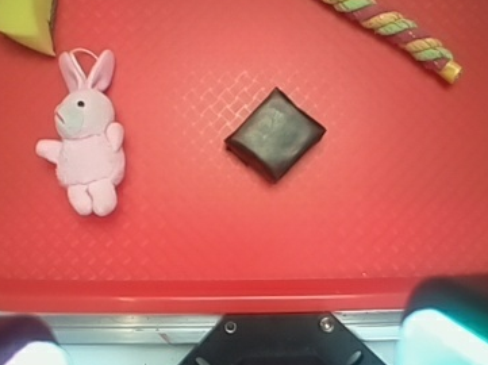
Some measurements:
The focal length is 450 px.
Set the gripper width for the small black block at (276, 133): how wide is it?
(A) 47 mm
(B) 86 mm
(A) 47 mm

Give an estimate of the distance between the yellow sponge at (22, 2) and the small black block at (276, 133).
(A) 309 mm
(B) 104 mm
(C) 179 mm
(C) 179 mm

Estimate, in the real 3D scene, the distance from the pink bunny at (83, 135) to the red tray at (237, 262).
(A) 427 mm
(B) 791 mm
(C) 231 mm
(D) 125 mm
(D) 125 mm

